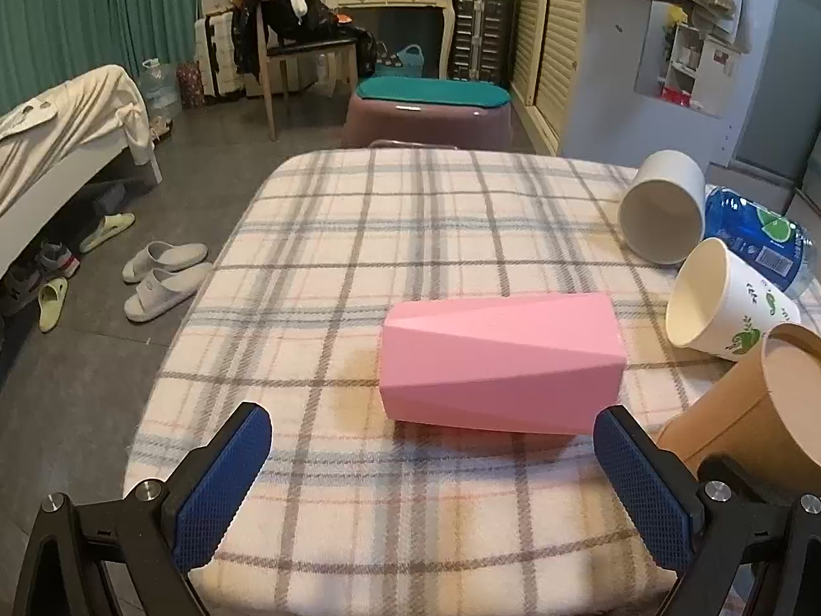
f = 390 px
- Would a robot that believes the brown paper cup @ (759, 407) is further right than the stool @ (415, 110) in this view be mistaken?
= no
- Assuming the lens faces north, is the brown paper cup @ (759, 407) east or west of the stool @ (415, 110)?
= east
